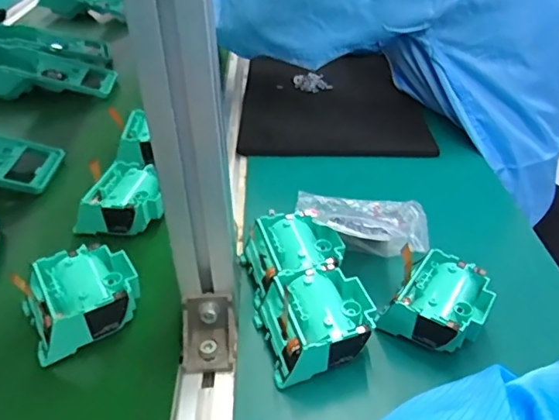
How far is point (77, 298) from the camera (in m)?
0.379
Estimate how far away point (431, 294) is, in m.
0.389
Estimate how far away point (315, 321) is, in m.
0.368
